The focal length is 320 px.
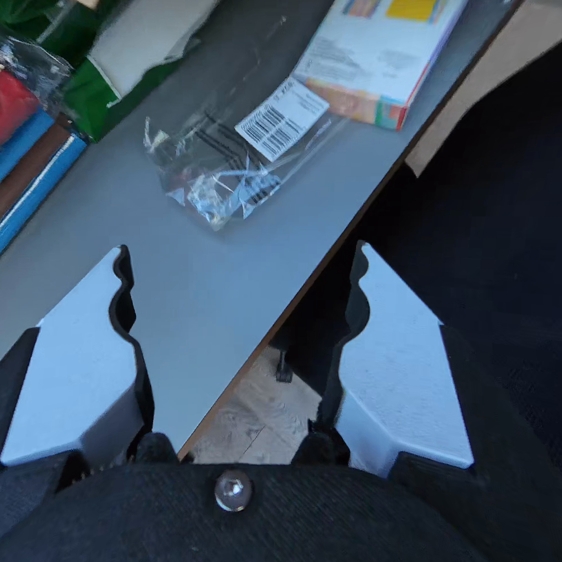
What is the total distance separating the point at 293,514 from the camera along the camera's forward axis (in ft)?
0.162

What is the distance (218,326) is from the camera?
251 mm

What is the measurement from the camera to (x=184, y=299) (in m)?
0.259

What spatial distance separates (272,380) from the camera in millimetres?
1080

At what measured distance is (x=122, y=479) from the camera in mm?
50

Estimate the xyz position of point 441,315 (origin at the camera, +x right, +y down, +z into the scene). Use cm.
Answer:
(10.2, 2.2, 22.3)

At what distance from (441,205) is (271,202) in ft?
0.519

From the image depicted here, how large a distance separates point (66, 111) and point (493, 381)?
356 millimetres

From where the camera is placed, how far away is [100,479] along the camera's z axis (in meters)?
0.049

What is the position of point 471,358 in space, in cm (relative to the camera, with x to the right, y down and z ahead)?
(4.5, 1.8, 8.4)

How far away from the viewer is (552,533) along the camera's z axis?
56 millimetres

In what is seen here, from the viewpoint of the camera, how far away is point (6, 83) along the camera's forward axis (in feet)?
0.563

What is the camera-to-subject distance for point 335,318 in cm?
34.8

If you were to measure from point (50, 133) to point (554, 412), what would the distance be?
0.381 metres

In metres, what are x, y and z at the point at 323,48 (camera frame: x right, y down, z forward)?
(0.033, -0.194, 0.262)
